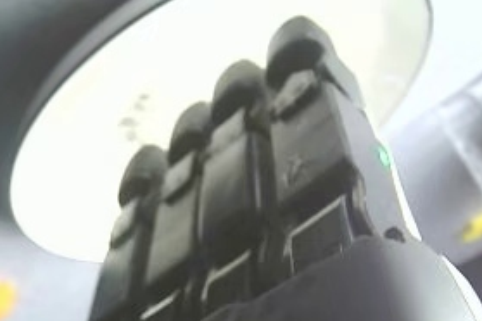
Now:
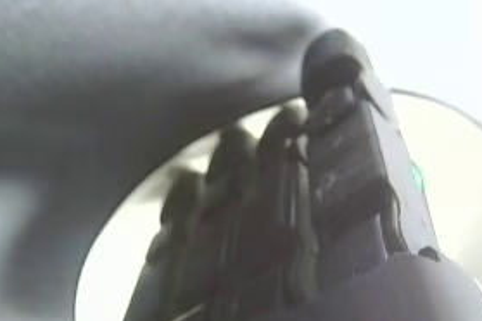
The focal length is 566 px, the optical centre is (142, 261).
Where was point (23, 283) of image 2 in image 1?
out of view
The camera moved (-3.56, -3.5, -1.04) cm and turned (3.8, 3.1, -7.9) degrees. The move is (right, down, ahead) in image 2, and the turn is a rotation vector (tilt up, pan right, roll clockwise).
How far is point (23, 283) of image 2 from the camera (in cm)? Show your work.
Same point in image 1: out of view, so can't triangulate
Depth: about 26.1 cm
